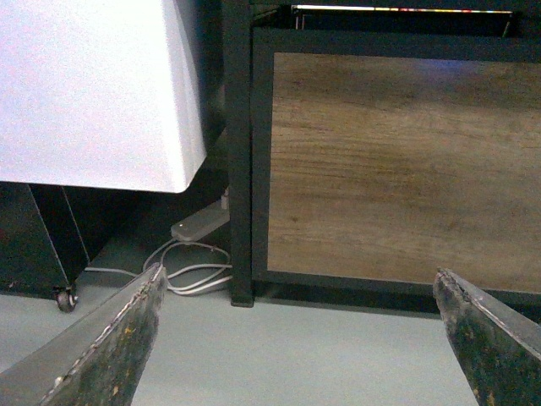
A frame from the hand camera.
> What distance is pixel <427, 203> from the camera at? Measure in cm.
54.2 centimeters
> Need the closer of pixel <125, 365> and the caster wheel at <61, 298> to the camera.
Pixel <125, 365>
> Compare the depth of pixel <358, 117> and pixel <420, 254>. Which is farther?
Pixel <420, 254>
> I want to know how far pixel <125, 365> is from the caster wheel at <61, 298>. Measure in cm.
79.9 centimeters
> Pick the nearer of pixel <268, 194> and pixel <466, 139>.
Pixel <466, 139>
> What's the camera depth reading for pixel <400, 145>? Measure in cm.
49.4 centimeters
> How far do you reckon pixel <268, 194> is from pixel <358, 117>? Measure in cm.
19.1 centimeters
